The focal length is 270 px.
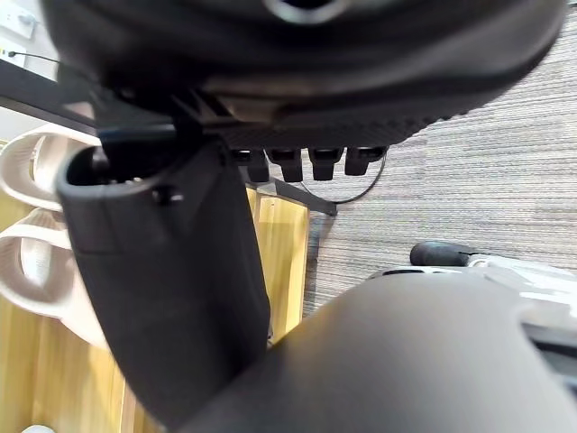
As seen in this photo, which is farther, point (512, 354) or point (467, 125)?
point (467, 125)

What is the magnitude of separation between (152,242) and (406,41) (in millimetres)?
53

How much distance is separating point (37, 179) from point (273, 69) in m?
0.326

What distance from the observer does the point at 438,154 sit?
1.773 feet

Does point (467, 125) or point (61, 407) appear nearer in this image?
point (61, 407)

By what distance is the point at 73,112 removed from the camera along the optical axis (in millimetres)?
197

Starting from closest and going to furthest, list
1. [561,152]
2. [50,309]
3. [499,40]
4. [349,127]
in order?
[499,40] < [349,127] < [50,309] < [561,152]

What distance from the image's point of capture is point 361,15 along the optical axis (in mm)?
40

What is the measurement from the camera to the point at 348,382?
0.197 ft

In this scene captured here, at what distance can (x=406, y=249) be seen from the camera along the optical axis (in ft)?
1.813

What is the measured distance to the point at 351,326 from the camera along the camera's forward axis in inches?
3.07

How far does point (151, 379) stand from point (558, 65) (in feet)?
2.348

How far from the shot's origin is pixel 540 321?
13.4 centimetres

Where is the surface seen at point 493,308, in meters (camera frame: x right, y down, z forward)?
(0.071, 0.032, 0.095)

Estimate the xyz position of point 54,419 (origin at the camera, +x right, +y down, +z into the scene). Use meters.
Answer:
(-0.288, 0.242, 0.316)

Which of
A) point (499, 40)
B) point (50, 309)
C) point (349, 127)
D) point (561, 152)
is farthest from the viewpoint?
point (561, 152)

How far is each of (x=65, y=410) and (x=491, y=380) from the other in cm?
43.2

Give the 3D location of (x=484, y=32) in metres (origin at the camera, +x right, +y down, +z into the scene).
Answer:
(0.031, -0.030, 0.043)

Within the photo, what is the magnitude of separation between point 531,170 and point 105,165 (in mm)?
619

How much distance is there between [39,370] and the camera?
1.125ft

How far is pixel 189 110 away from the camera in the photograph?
2.07 inches

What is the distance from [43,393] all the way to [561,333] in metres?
0.512

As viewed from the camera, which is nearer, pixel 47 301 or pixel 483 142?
pixel 47 301
